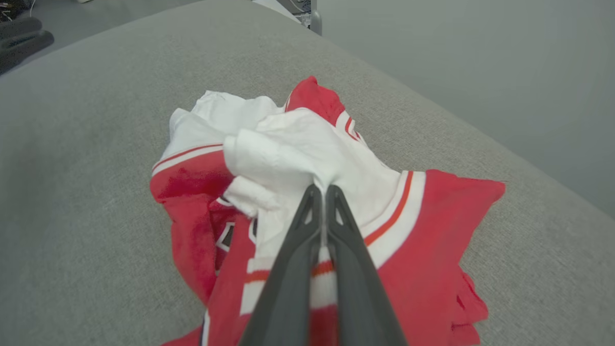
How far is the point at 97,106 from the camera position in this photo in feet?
0.962

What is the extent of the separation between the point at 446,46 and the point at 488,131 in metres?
0.179

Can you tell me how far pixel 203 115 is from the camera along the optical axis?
0.251 metres

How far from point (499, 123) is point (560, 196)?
271 mm

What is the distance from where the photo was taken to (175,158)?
6.87 inches

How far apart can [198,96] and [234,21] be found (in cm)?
19.8

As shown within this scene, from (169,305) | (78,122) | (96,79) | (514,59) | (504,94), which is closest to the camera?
(169,305)

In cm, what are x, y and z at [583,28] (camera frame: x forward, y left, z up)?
(28.3, -34.5, 18.1)

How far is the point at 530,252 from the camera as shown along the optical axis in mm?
184

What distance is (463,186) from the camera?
17.2 centimetres

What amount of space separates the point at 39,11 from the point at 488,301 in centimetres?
241.4

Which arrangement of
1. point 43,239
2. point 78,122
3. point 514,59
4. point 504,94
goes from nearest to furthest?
1. point 43,239
2. point 78,122
3. point 514,59
4. point 504,94

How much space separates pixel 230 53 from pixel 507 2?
0.398 meters

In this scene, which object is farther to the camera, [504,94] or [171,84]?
[504,94]

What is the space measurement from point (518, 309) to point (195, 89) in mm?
357

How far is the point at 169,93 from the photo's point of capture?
29.4 centimetres

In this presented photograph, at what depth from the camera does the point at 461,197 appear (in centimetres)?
16.5

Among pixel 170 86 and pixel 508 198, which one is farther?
pixel 170 86

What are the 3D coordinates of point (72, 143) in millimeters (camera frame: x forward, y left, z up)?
(263, 249, 31)

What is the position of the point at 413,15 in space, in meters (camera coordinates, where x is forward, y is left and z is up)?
(0.463, -0.202, 0.300)

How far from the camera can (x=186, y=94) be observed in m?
0.291

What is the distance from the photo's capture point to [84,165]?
0.803ft

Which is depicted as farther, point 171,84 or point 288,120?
point 171,84
